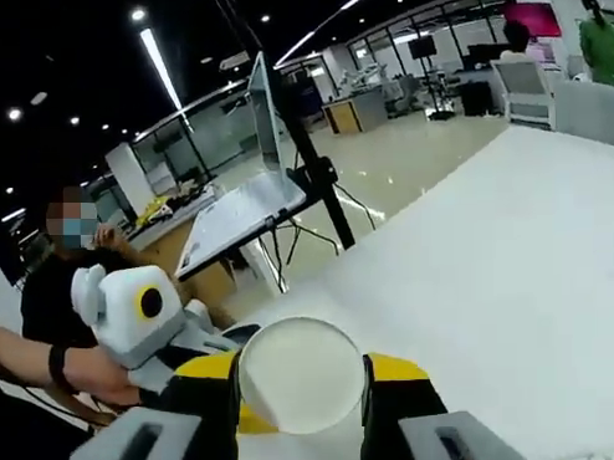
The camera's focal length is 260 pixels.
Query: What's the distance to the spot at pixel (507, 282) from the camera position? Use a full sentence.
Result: The estimated depth of the spot at pixel (507, 282) from the camera is 29.3 centimetres.
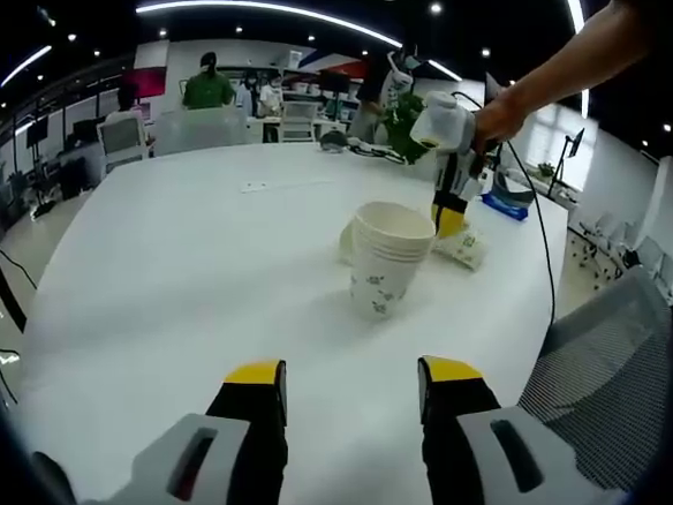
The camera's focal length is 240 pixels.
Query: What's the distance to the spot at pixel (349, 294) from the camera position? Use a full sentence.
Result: The estimated depth of the spot at pixel (349, 294) from the camera is 27.8 centimetres.
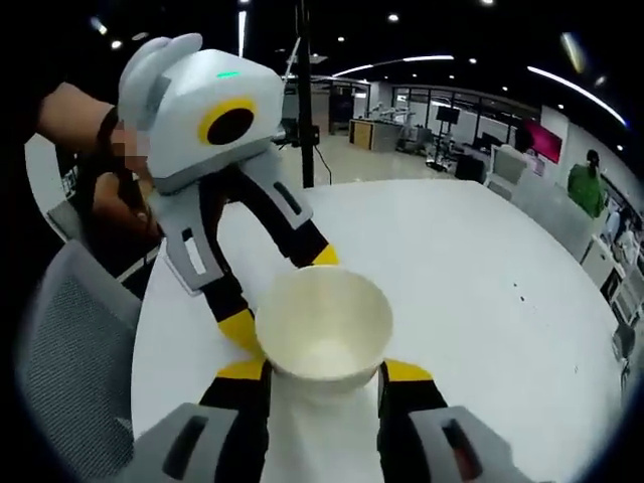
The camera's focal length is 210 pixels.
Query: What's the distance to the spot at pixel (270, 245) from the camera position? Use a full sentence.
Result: The estimated depth of the spot at pixel (270, 245) from the camera is 35.1 centimetres.
